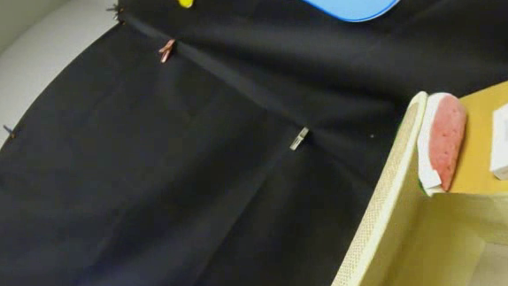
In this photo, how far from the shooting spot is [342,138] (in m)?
1.170

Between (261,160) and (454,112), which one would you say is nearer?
(454,112)

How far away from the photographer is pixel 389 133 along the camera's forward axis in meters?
1.016

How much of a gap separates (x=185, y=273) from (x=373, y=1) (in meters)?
1.117

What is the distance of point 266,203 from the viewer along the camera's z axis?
3.508 ft

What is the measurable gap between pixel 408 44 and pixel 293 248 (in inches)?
34.94

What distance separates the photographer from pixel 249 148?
3.799ft

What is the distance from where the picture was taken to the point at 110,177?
3.321 ft

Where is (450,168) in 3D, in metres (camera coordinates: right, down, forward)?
(0.389, 0.043, 0.484)

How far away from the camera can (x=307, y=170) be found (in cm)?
116.4

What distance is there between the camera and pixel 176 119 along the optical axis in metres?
1.163

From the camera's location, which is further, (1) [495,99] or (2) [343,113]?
(2) [343,113]

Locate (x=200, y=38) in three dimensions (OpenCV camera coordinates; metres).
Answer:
(-0.245, -0.522, 1.177)

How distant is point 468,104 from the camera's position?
0.626 meters

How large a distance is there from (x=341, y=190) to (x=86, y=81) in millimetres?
1319

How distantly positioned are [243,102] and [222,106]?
9.5cm

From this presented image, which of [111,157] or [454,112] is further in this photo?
[111,157]
